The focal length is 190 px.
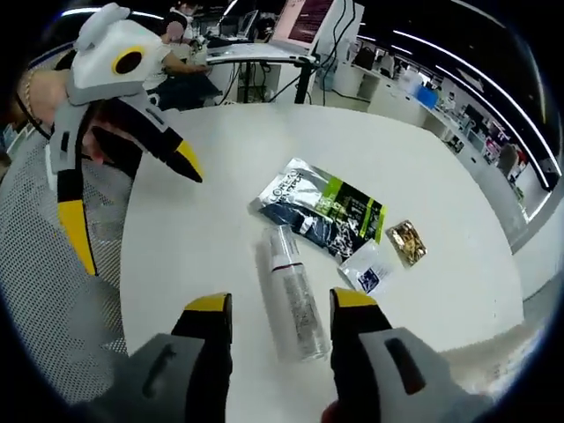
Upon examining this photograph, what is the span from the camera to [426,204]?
27.8cm

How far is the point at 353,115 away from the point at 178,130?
46.2cm

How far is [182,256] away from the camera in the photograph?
0.16 meters

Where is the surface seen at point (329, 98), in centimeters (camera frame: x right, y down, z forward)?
(79.5, -183.5, 256.5)

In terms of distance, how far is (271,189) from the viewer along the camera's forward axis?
23.1cm

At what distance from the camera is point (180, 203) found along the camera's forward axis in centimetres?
19.9

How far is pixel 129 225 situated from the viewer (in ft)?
0.55

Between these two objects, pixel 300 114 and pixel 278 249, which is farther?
pixel 300 114

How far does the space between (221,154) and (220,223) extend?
0.12 metres

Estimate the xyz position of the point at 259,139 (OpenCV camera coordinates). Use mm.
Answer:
(-35, -120, 297)

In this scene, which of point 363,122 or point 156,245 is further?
point 363,122

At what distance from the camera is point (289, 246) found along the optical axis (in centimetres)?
16.4

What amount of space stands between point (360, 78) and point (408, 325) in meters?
3.65

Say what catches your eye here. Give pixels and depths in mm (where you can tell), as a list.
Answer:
- mesh chair (35, 291)
- gold sachet (406, 241): 216 mm
- bottle (293, 300): 130 mm
- small white sachet (366, 271): 180 mm

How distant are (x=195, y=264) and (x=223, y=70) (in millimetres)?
1574

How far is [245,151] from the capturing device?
0.894ft

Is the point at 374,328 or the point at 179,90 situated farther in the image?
the point at 179,90

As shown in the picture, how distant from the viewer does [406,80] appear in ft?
5.44
